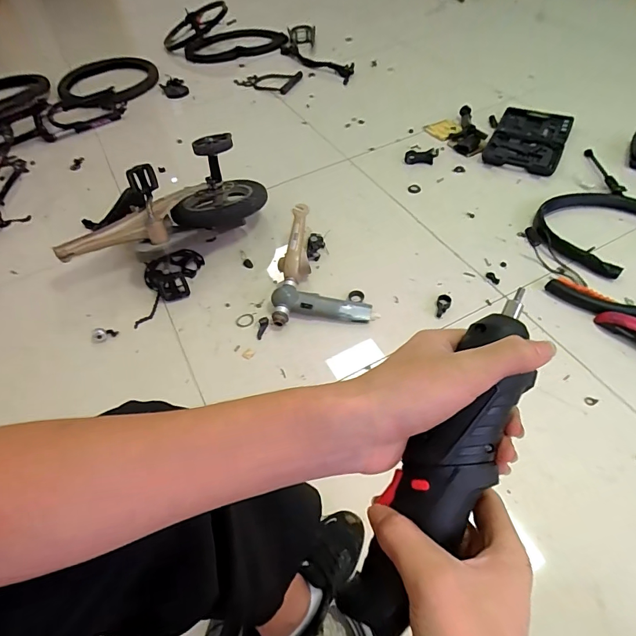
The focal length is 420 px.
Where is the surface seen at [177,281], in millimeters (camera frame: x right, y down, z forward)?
(-399, -103, 1194)

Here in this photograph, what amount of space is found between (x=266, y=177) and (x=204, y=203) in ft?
1.326

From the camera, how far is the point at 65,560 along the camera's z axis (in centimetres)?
22.0

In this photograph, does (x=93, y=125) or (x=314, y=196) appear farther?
(x=93, y=125)

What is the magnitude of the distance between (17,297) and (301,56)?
6.389 feet

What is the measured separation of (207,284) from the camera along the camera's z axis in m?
1.246

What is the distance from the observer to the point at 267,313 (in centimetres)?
111.1

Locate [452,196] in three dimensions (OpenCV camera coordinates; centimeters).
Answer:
(44.3, -39.9, 137.7)

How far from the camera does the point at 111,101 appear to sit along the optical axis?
1.878m

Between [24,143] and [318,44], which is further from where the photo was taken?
[318,44]

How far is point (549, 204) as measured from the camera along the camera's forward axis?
1271 millimetres

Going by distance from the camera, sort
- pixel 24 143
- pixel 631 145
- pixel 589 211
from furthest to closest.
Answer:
pixel 24 143, pixel 631 145, pixel 589 211

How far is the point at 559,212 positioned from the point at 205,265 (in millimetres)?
1076

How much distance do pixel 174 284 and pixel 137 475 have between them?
104.4 centimetres

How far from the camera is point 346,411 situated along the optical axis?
220mm

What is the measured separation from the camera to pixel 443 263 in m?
1.182

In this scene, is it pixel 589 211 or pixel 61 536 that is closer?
pixel 61 536

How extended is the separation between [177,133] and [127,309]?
930 millimetres

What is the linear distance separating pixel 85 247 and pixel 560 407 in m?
1.240

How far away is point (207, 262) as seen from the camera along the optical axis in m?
1.253

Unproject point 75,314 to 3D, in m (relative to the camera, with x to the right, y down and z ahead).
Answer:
(-0.667, -0.010, 1.150)

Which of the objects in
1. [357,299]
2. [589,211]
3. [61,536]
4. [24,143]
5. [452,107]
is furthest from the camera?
[452,107]

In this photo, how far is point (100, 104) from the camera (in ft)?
6.126
